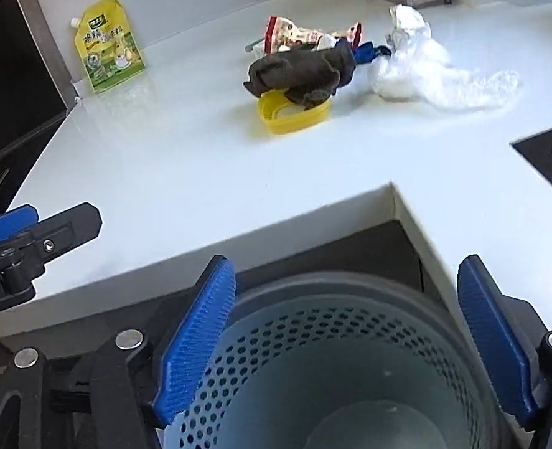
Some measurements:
- I'd like to know which is nearer the camera: the dark cloth located at column 300, row 73 or the point at column 99, row 63.
- the dark cloth located at column 300, row 73
- I'd like to know which is nearer the camera: the point at column 488, row 171 or the blue-grey perforated bin located at column 244, row 434.
- the point at column 488, row 171
- I'd like to know which is nearer the camera: the point at column 320, row 91 or the point at column 469, row 15.
- the point at column 320, row 91
